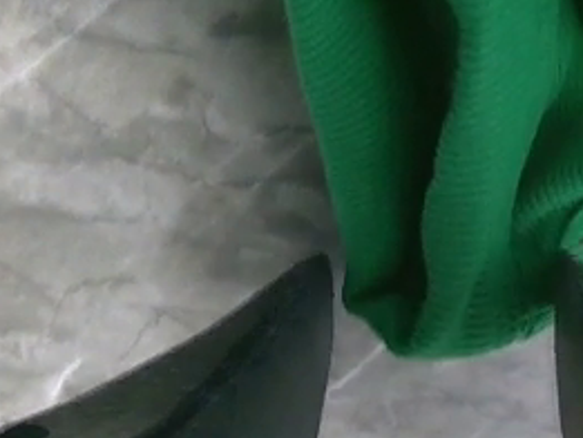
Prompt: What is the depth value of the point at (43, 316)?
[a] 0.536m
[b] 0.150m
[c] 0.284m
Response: b

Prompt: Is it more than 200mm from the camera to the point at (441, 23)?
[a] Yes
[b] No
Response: b

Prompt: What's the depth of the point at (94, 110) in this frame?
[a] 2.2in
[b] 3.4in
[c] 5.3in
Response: c

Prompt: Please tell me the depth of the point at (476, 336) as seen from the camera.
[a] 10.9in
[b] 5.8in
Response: b

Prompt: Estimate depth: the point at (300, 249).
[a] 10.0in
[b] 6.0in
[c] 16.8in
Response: b

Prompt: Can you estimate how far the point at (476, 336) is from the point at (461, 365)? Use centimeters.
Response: 2.3cm.

